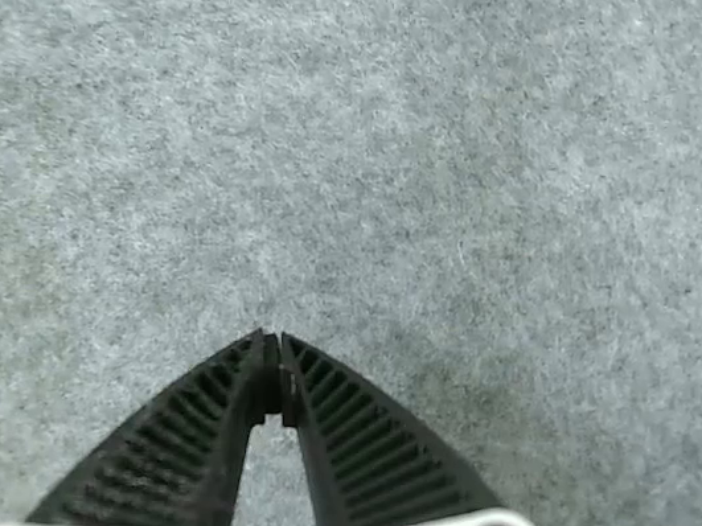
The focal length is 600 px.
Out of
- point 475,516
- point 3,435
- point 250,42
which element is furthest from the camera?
point 250,42

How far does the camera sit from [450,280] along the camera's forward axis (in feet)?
0.567

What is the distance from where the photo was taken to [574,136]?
0.184 metres

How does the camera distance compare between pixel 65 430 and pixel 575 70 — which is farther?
pixel 575 70

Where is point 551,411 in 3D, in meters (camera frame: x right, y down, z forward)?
(0.055, 0.041, 0.168)

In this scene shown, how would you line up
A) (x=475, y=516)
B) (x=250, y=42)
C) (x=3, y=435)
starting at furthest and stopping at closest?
1. (x=250, y=42)
2. (x=3, y=435)
3. (x=475, y=516)

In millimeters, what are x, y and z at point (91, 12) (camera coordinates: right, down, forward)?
(-79, -76, 180)

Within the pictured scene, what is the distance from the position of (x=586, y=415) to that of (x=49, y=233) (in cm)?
15.8

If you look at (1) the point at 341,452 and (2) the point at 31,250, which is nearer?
(1) the point at 341,452

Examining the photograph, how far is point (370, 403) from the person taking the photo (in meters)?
0.106

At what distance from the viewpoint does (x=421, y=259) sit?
0.173 metres

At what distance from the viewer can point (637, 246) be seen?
179 mm

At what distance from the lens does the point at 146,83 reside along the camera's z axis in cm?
17.7

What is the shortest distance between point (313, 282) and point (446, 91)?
2.78 inches

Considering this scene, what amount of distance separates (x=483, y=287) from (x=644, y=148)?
0.065 m

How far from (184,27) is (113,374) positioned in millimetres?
105

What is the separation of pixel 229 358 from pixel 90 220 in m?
0.075

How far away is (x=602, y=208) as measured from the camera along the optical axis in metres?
0.180

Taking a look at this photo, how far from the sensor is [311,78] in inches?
7.17

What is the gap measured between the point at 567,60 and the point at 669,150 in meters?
0.040

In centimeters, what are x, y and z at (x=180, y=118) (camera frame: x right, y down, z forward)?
(-5.0, -4.3, 17.6)

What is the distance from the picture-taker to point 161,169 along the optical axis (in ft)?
0.566
